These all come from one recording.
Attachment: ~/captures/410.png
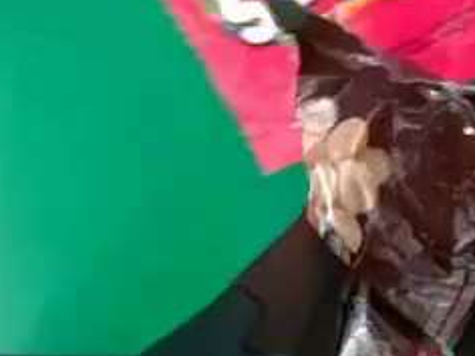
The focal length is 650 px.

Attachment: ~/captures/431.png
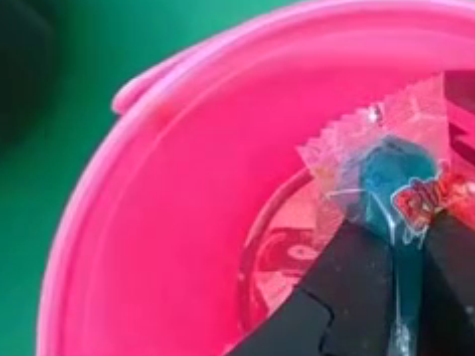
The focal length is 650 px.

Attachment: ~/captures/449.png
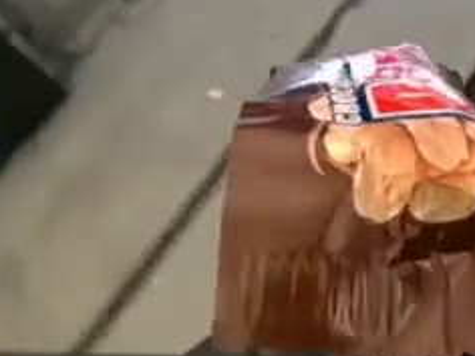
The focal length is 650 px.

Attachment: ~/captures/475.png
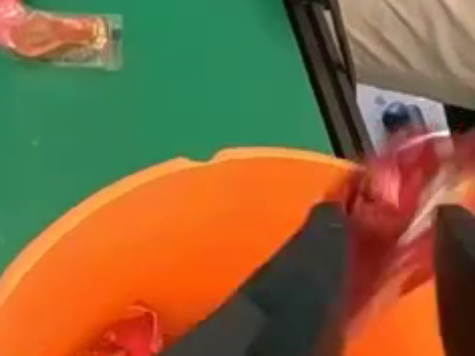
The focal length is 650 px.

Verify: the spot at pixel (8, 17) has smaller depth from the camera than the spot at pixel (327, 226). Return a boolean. False
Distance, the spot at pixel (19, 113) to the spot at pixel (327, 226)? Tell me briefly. Roughly 27.7 cm.
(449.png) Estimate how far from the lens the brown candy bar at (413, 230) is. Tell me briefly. Depth: 7.4 cm.
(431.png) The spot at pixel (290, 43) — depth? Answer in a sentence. The spot at pixel (290, 43) sits about 14.0 cm away.
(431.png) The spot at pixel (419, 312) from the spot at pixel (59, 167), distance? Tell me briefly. About 20.7 cm, straight-line.
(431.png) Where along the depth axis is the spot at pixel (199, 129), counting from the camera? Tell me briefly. 15.3 cm from the camera.
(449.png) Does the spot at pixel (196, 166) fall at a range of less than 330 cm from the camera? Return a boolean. True
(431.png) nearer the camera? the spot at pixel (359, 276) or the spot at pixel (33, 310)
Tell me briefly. The spot at pixel (359, 276), by the look of it.
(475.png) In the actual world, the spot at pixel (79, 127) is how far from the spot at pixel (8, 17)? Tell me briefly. Straight line: 7.2 cm.
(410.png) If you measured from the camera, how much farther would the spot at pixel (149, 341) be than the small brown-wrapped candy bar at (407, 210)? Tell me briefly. About 13.3 cm.
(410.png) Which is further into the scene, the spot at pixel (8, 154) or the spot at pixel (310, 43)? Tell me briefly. Looks like the spot at pixel (8, 154).
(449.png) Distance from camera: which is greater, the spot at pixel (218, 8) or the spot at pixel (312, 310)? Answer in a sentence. The farther one is the spot at pixel (218, 8).
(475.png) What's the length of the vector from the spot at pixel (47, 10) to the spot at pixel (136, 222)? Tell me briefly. About 20.9 cm, straight-line.
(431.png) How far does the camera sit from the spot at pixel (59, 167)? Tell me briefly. 26.9 cm or so.
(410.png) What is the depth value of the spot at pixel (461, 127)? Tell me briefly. Somewhere near 7.2 cm.
